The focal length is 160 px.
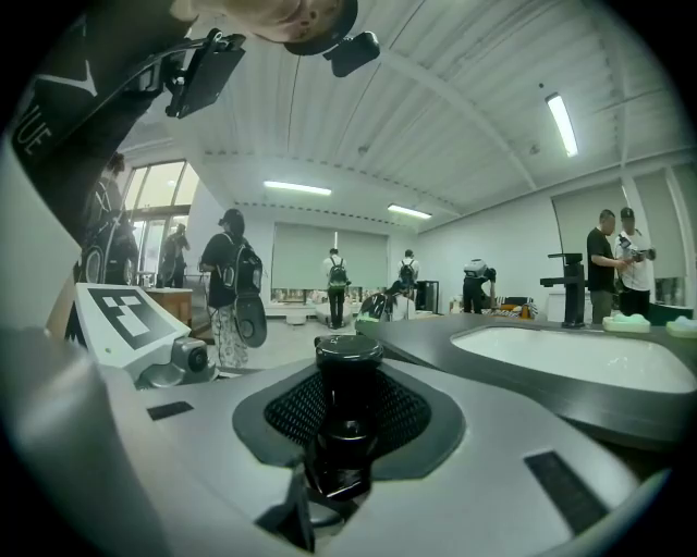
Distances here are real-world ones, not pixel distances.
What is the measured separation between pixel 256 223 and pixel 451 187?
4.645 meters

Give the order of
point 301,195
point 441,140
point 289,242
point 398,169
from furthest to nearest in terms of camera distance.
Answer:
point 289,242 → point 301,195 → point 398,169 → point 441,140

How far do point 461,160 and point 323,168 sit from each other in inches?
89.57

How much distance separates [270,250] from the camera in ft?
13.219

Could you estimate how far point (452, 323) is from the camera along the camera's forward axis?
0.446 m

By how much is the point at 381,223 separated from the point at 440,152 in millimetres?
3011

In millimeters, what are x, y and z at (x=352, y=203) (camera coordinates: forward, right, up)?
(3765, 73, 1768)

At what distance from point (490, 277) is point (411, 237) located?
329.6 centimetres

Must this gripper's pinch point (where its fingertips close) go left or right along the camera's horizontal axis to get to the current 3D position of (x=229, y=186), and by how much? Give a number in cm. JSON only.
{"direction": "left", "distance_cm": 248.3}

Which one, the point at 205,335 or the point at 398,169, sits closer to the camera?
the point at 205,335

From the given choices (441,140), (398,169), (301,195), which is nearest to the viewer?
(441,140)

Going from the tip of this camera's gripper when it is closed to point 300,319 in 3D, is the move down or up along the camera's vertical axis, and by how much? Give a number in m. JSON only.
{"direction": "down", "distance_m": 0.882}

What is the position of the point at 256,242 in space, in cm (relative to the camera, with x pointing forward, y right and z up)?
(388.9, -240.8, 91.2)

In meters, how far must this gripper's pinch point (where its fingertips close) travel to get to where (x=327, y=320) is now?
3.566

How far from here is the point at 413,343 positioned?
0.951 feet

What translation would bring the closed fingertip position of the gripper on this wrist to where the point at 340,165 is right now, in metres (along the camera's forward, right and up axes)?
(2.330, -0.142, 1.915)

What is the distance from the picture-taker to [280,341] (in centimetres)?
244.2

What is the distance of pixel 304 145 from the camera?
195.0cm

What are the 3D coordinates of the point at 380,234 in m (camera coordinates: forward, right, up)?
(5.024, 0.986, 1.346)

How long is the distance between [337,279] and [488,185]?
3.539 metres

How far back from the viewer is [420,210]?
12.555 ft

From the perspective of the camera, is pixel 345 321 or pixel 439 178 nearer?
pixel 439 178

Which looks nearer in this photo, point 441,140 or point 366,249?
point 441,140

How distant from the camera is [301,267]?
14.302 ft

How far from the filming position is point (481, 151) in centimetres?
169.4

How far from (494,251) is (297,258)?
15.849ft

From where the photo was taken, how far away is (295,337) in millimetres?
2657
